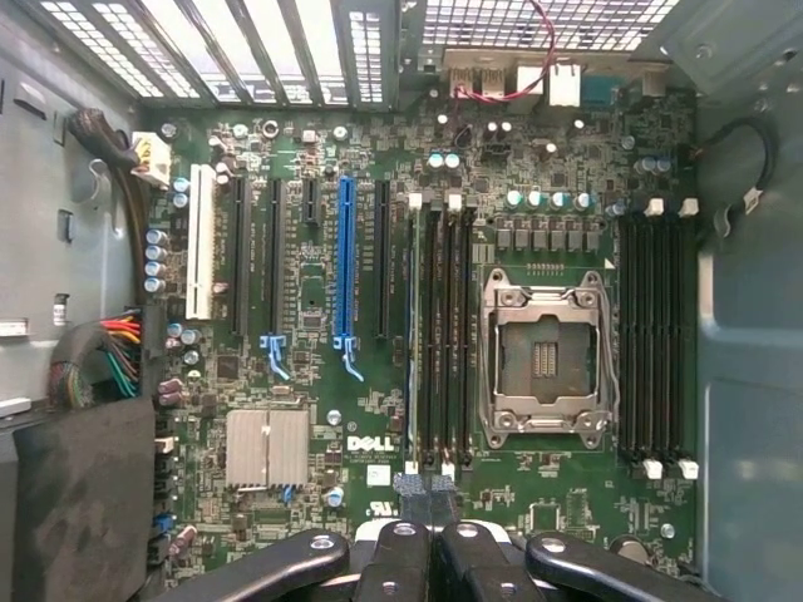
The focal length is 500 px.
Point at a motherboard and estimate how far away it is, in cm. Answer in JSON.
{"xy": [394, 289], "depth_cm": 29.1}
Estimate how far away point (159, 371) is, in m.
0.278
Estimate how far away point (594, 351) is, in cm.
29.1
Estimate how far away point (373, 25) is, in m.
0.207
